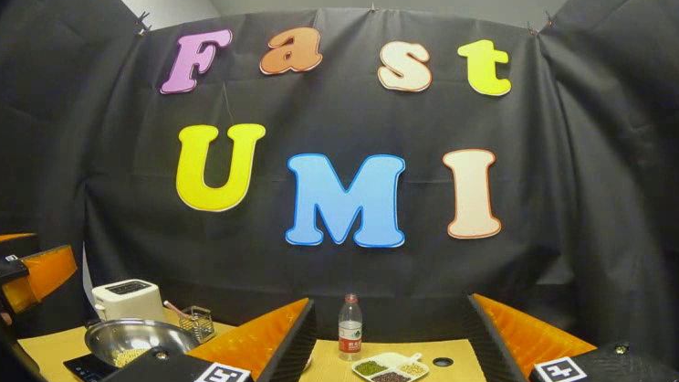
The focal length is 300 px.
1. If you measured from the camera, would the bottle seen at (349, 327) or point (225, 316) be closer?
The bottle seen at (349, 327), it seems.
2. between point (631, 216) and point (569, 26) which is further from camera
Probably point (569, 26).
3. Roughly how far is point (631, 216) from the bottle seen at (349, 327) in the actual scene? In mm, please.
My estimate is 822 mm.
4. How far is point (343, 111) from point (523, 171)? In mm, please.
The distance is about 630 mm.
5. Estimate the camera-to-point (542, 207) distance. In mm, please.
Point (542, 207) sits about 770 mm away.
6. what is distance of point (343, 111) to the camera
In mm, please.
919 mm.
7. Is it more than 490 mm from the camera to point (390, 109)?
yes
